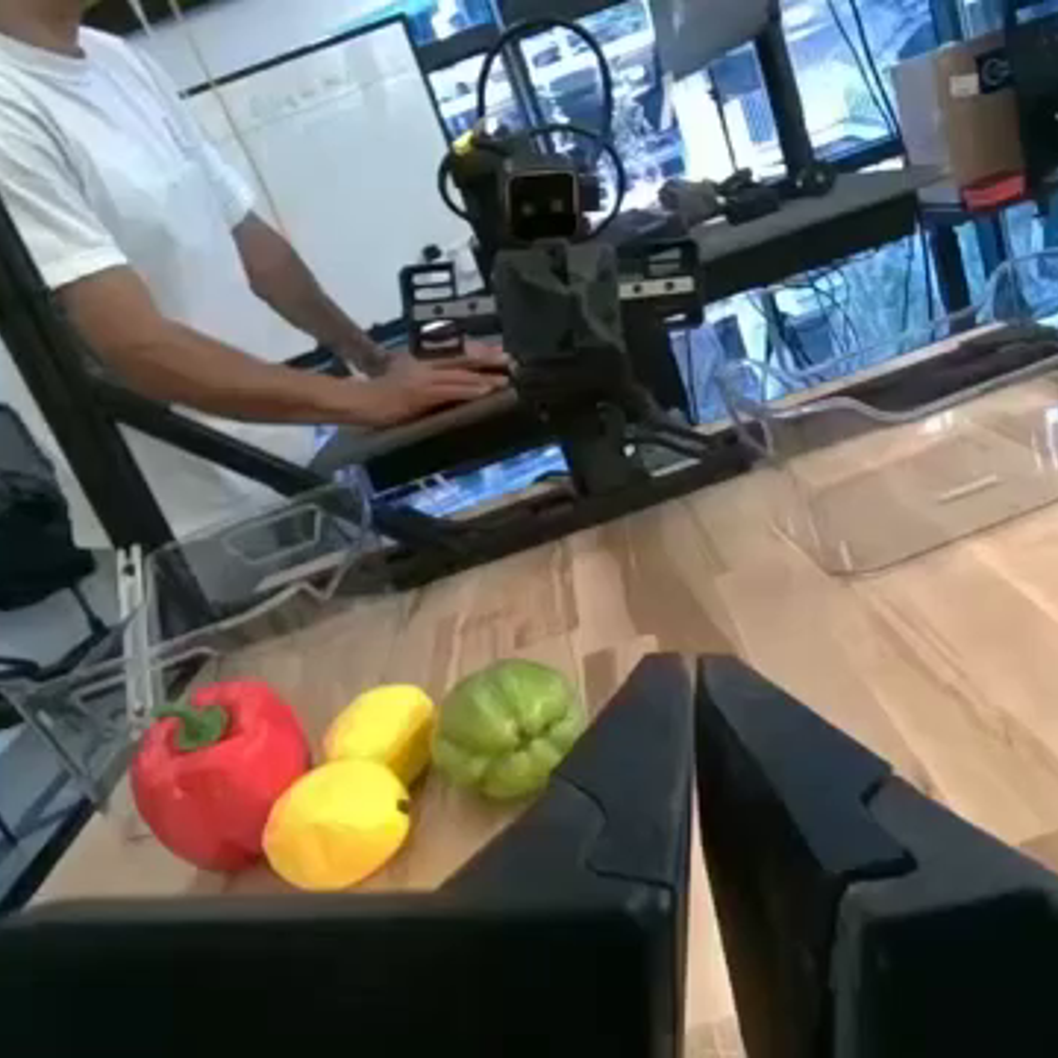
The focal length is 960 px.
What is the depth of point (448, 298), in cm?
59.0
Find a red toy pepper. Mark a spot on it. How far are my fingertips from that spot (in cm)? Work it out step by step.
Where the fingertips would meet: pixel (706, 697), depth ~ 10.9 cm
Red toy pepper: pixel (221, 762), depth ~ 43.4 cm
Ahead = object depth - fingertip depth = 43.4 - 10.9 = 32.5 cm
Right of the fingertips ~ -18.9 cm
Down from the fingertips ~ 8.5 cm
Distance = sqrt(ahead**2 + right**2 + down**2) = sqrt(32.5**2 + (-18.9)**2 + 8.5**2) = 38.5 cm
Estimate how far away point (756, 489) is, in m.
0.72
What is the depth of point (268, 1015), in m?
0.04
